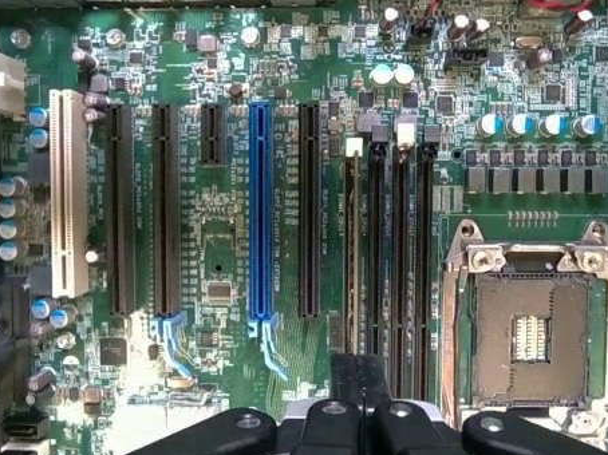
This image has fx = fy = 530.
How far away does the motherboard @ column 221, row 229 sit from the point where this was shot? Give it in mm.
227 mm.
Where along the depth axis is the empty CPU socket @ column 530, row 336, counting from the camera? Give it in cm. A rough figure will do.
23 cm.
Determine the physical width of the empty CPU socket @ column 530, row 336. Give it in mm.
47 mm.
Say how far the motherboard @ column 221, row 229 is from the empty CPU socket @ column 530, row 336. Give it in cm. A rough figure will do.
14 cm.
